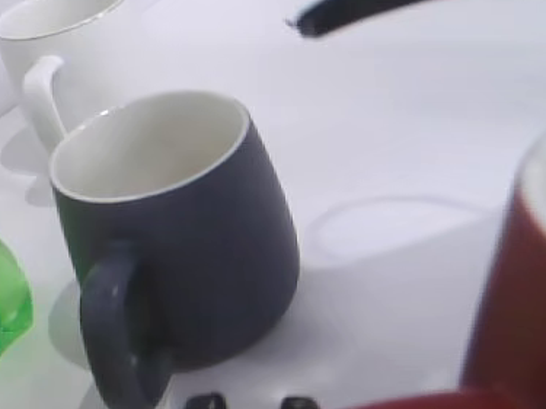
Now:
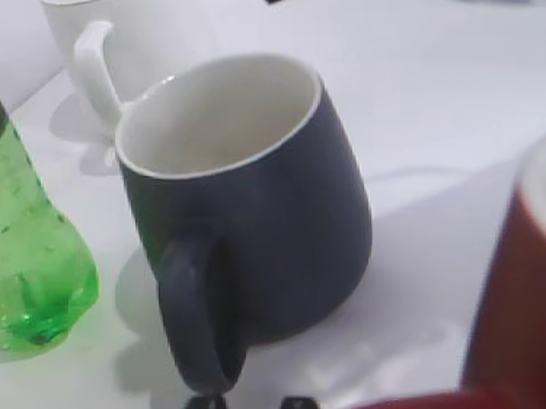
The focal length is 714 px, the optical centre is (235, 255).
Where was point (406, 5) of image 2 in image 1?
[350, 57]
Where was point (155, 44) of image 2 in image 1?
[104, 81]
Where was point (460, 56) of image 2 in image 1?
[396, 106]
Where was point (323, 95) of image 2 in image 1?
[251, 127]
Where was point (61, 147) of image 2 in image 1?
[9, 178]
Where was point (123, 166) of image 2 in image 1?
[55, 190]
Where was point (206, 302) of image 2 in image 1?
[126, 321]
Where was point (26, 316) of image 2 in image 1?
out of view
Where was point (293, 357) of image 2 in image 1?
[218, 383]
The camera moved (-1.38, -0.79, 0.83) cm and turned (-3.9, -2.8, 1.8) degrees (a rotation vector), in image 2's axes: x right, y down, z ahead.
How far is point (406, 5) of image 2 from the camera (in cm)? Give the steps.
Match in image 1: (350, 57)
Lens distortion: small
With the camera's turn undone = (350, 57) rotated by (3.9, 2.8, -1.8) degrees = (382, -3)
Disparity in x = 382 - 406 = -24 px
Pixels from centre = 382 - 235 = 147 px
Depth = (focal length * move right - pixels from centre * move ahead) / disparity = (714 * (-1.38) - 147 * 0.83) / (-24) = (-985.32 - 122.01) / (-24) = -1107.33 / (-24) = 46.1 cm
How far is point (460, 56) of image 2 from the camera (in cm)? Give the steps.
Match in image 1: (396, 106)
Lens distortion: small
With the camera's turn undone = (396, 106) rotated by (3.9, 2.8, -1.8) degrees = (431, 47)
Disparity in x = 431 - 460 = -29 px
Pixels from centre = 431 - 235 = 196 px
Depth = (focal length * move right - pixels from centre * move ahead) / disparity = (714 * (-1.38) - 196 * 0.83) / (-29) = (-985.32 - 162.68) / (-29) = -1148 / (-29) = 39.6 cm
